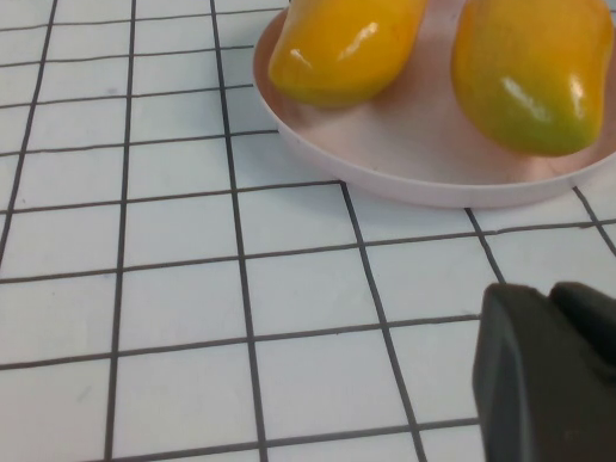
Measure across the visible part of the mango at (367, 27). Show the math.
Physical span ~ 6.0 cm
Edges: (291, 1), (413, 44)
Span in pixels = sqrt((413 - 291)**2 + (44 - 1)**2) = 129 px
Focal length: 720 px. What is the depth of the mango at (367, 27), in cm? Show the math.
Distance = focal length * physical span / span in pixels = 720 * 6.0 / 129 = 33.5 cm
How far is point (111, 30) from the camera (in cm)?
42.3
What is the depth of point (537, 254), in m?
0.281
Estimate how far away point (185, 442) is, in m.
0.231
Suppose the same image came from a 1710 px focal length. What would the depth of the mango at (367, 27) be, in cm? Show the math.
Distance = focal length * physical span / span in pixels = 1710 * 6.0 / 129 = 79.5 cm
